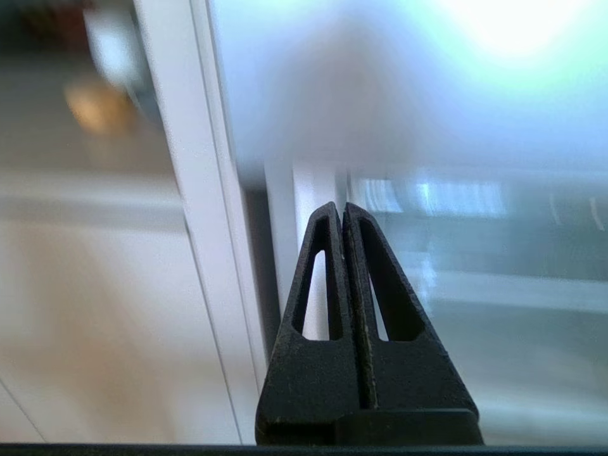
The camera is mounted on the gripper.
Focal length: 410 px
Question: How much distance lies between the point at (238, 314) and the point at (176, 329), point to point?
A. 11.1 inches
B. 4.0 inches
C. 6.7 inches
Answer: B

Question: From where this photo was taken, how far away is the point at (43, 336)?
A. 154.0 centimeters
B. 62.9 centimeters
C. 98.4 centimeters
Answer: B

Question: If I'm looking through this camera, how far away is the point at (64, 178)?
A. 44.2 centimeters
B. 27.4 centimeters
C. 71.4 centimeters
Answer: A

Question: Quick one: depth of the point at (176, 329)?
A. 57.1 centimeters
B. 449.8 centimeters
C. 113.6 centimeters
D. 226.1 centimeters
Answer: A

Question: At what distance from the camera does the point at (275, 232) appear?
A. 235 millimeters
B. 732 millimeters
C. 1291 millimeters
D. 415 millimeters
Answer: D

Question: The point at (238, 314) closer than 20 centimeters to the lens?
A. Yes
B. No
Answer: B

